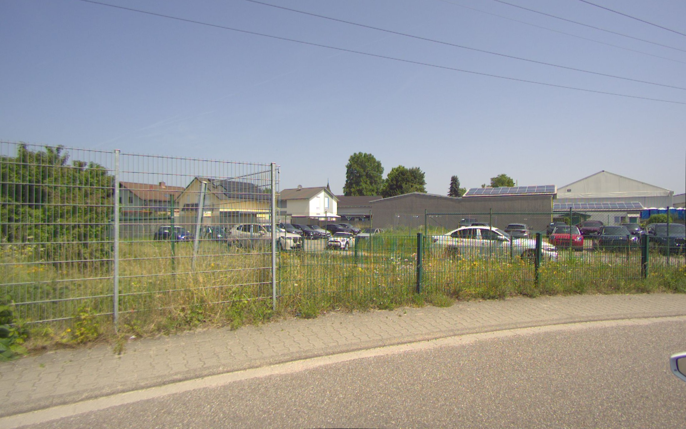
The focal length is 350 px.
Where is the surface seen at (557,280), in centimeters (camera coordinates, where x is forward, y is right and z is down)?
(669, 402, 116)

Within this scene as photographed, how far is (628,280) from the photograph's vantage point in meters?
6.92

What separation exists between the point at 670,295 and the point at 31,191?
16.0 meters

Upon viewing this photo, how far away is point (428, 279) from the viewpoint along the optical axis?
21.3ft

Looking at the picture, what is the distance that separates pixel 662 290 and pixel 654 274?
1.05 feet

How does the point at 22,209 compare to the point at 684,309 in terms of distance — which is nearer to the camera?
the point at 684,309

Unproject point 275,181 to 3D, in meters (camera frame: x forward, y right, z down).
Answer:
(4.99, -1.00, -0.49)

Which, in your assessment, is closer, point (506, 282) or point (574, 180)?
point (506, 282)

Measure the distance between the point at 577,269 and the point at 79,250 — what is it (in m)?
11.5

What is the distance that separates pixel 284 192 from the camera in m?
66.6

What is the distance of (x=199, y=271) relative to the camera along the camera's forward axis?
4837 millimetres

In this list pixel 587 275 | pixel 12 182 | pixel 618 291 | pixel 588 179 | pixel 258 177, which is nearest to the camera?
pixel 258 177

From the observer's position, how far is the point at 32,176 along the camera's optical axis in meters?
9.63

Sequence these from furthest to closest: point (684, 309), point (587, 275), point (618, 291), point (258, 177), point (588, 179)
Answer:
point (588, 179), point (587, 275), point (618, 291), point (684, 309), point (258, 177)

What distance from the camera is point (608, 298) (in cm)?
610

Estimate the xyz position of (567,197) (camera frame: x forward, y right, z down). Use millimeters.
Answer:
(72110, 45400, -3766)

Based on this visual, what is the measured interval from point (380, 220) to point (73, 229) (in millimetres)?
44844

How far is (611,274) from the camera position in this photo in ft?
23.3

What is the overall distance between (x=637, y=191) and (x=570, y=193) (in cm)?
1073

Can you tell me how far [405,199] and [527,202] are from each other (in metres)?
15.4

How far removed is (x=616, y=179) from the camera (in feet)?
224

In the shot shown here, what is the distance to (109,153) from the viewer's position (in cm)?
403

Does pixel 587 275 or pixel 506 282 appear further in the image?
pixel 587 275
